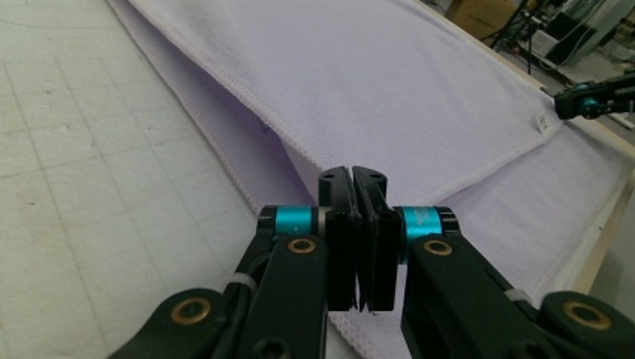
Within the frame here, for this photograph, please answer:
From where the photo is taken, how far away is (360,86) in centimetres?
25.7

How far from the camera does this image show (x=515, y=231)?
0.20 m

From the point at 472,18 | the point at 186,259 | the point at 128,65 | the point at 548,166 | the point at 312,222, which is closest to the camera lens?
the point at 312,222

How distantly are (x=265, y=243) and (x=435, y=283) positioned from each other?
4.0 centimetres

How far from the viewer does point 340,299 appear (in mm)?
83

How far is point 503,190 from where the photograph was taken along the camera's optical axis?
0.724 feet

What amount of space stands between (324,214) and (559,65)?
3565 millimetres

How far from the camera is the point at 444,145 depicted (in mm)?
236

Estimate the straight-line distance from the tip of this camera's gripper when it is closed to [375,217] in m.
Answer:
0.04

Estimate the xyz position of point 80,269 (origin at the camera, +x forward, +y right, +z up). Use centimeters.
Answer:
(10.6, -7.8, -3.0)

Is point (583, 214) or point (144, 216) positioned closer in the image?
point (144, 216)

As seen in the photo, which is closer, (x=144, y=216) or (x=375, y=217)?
(x=375, y=217)

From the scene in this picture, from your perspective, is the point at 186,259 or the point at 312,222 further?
the point at 186,259

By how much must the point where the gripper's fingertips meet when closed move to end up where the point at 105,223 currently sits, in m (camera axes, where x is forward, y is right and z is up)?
(0.005, -0.088, -0.009)

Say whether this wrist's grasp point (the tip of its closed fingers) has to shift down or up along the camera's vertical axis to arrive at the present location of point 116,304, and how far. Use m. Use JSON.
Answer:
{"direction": "down", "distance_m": 0.032}

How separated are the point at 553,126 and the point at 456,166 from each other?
187 mm

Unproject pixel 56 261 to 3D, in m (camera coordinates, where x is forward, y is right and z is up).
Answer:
(0.105, -0.086, -0.027)

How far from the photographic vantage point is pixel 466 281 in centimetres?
6.1

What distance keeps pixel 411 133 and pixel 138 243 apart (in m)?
0.18

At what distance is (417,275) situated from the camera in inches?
2.74

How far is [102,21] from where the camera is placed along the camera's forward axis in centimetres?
19.9

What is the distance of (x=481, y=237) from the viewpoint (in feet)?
0.59

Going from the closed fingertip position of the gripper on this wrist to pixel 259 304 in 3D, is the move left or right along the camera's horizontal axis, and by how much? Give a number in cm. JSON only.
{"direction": "left", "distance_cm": 1.9}

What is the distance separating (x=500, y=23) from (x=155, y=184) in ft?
9.69

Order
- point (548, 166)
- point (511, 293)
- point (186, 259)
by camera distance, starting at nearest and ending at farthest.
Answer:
point (511, 293) < point (186, 259) < point (548, 166)

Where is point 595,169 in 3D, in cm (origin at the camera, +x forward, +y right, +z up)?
(29.1, 25.1, 0.9)
